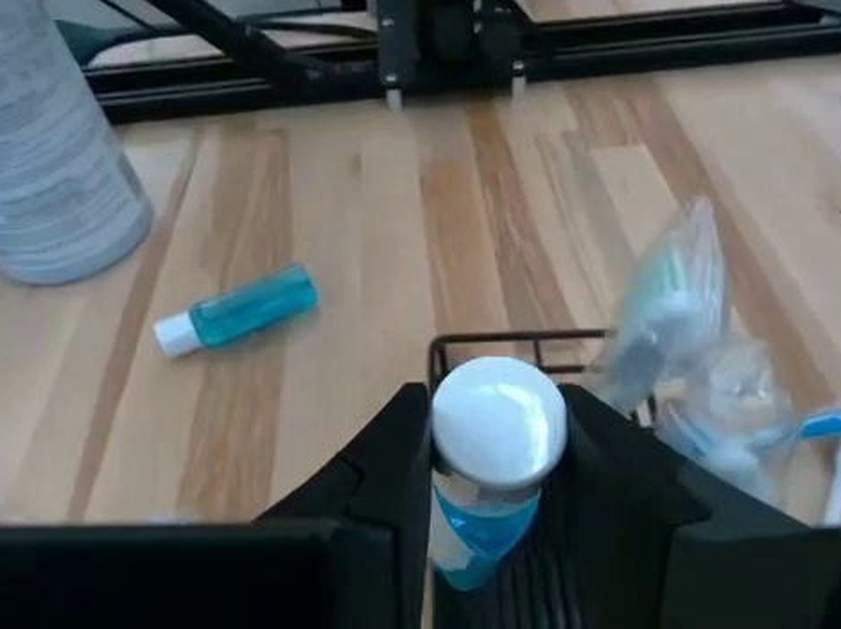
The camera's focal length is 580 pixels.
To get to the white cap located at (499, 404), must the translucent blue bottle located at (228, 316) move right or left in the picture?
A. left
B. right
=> B
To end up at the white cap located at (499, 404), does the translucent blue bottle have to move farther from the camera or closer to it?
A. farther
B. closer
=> B
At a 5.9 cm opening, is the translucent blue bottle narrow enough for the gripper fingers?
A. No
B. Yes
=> B
